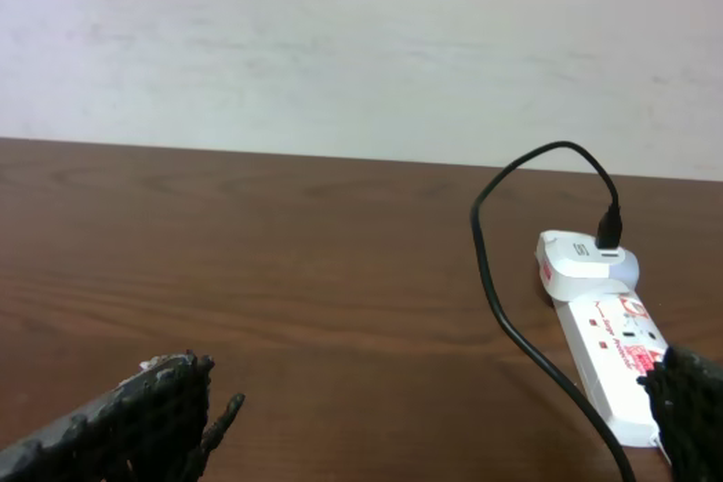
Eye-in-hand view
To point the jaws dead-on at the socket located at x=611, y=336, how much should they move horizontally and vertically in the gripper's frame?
You'd move 5.2 inches right and 5.0 inches down.
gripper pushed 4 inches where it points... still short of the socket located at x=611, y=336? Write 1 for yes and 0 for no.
1
